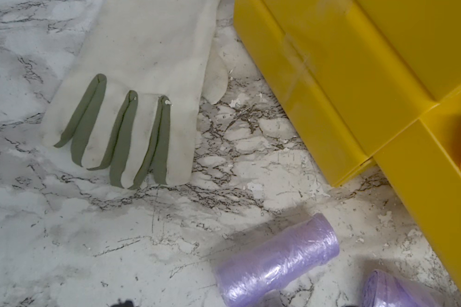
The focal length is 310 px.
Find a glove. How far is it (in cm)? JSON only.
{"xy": [146, 60], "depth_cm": 33.2}
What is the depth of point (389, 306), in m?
0.237
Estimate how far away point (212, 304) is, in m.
0.258
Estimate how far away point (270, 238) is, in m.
0.257
